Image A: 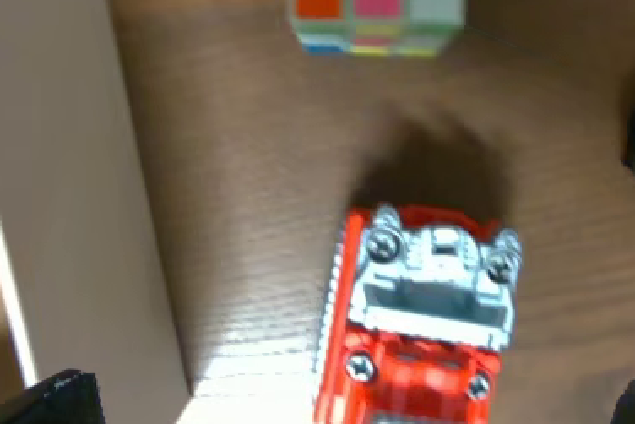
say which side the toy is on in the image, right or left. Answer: right
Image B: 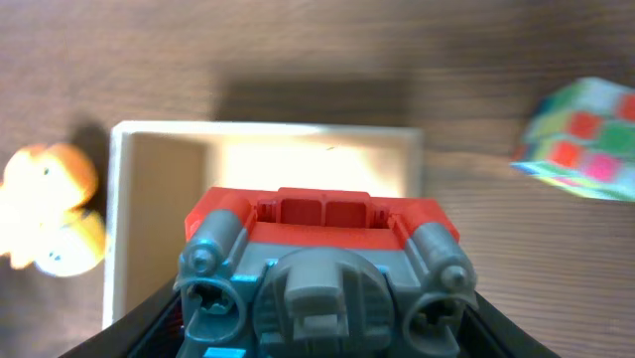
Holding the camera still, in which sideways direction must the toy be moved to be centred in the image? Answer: right
